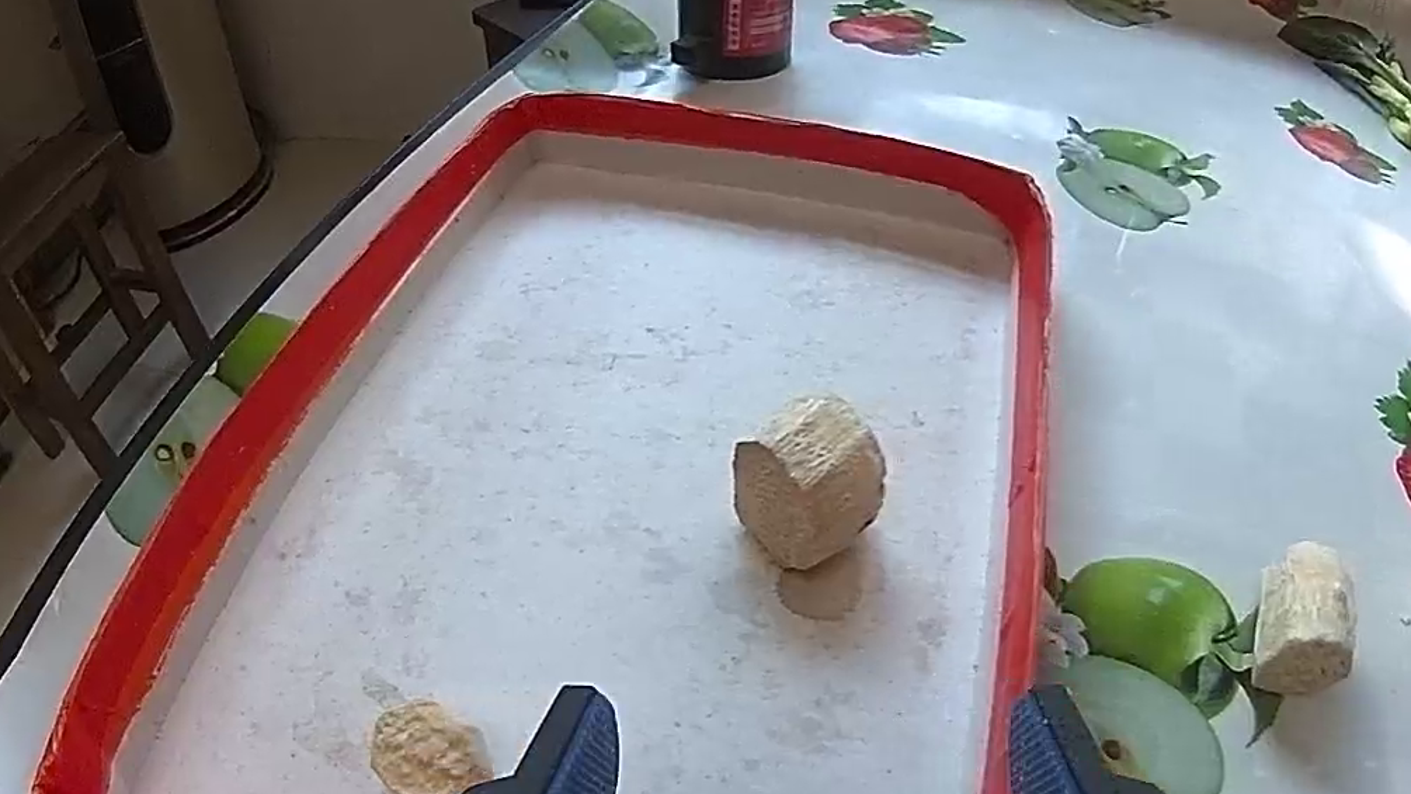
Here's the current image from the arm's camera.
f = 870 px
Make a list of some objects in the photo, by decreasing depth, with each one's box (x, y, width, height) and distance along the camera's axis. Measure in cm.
1. beige stone chunk: [733, 393, 153, 178], 19.6 cm
2. beige stone chunk: [1252, 541, 104, 155], 18.4 cm

